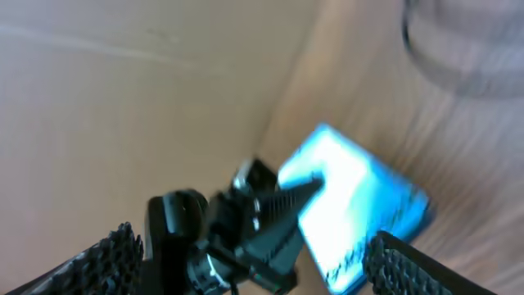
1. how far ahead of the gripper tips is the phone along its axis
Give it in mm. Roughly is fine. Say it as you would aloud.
Seventy-four millimetres.
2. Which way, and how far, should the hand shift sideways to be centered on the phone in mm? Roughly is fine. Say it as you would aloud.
Right seventy-three millimetres.
